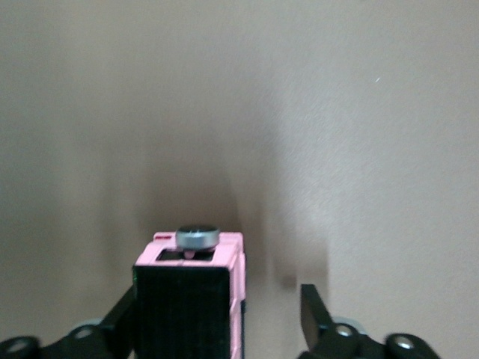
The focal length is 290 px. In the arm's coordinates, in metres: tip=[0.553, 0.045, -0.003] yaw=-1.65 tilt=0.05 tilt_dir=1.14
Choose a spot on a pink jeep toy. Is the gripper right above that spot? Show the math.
Pink jeep toy: at (190, 292)
Going straight down, the gripper lands at: (223, 292)
Gap right in the image ≈ -0.008 m
Gap up in the image ≈ 0.021 m
Image right, in the arm's axes = (cos(yaw), sin(yaw)) = (cos(-1.65), sin(-1.65)) = (-0.079, -0.997)
Image up, in the arm's axes = (-sin(yaw), cos(yaw)) = (0.997, -0.079)
Move = gap right × image right + gap up × image up = -0.008 × (-0.079, -0.997) + 0.021 × (0.997, -0.079) = (0.022, 0.006) m
Target = tip + move = (0.553, 0.045) + (0.022, 0.006) = (0.575, 0.051) m
Length of the move = √(0.022² + 0.006²) = 0.023 m
Lined up (within 0.02 m)? 0.023 ≥ 0.02, so no
